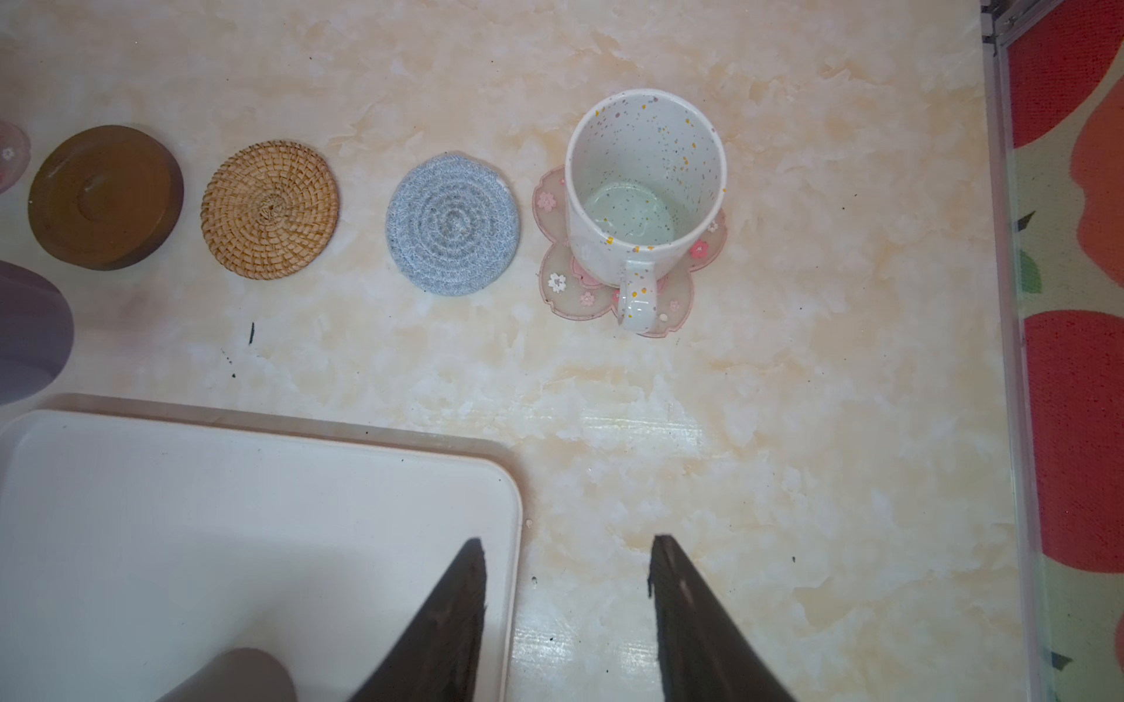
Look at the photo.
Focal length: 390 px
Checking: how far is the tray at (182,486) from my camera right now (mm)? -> Around 283 mm.
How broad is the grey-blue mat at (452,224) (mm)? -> Around 105 mm.
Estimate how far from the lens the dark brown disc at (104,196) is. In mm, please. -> Around 311 mm.
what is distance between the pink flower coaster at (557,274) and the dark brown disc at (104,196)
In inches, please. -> Around 14.3 in.
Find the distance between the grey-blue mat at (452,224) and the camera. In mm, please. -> Around 310 mm.
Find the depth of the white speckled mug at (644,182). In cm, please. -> Around 30.0 cm.
